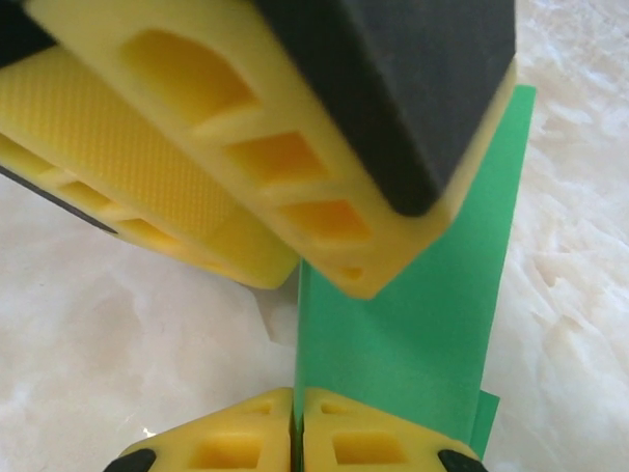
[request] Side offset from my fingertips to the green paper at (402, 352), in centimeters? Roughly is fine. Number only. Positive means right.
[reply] +3
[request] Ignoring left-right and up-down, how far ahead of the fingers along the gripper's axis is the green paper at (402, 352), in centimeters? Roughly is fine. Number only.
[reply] 3
